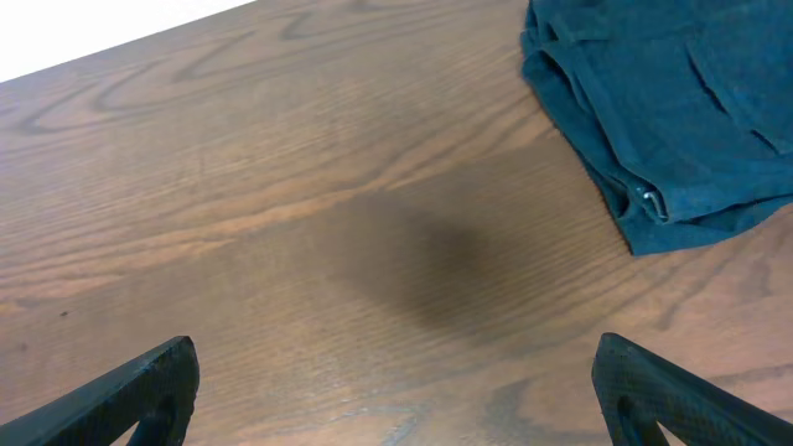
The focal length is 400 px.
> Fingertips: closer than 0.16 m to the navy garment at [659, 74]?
no
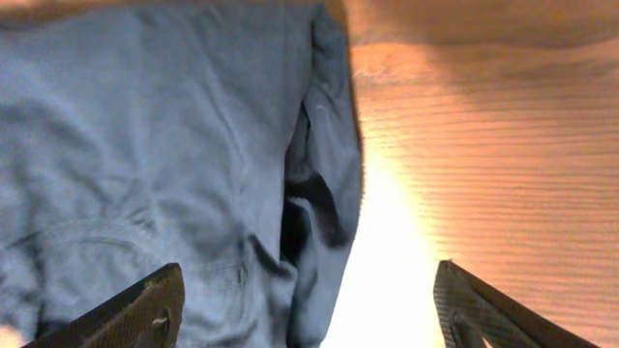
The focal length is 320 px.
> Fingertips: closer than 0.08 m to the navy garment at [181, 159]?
no
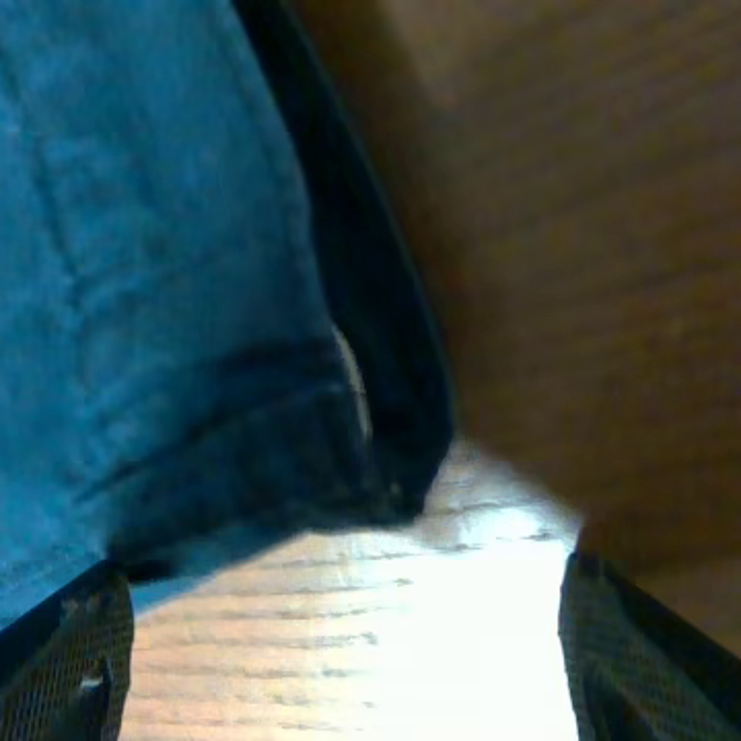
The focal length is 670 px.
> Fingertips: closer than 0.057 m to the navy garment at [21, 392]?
no
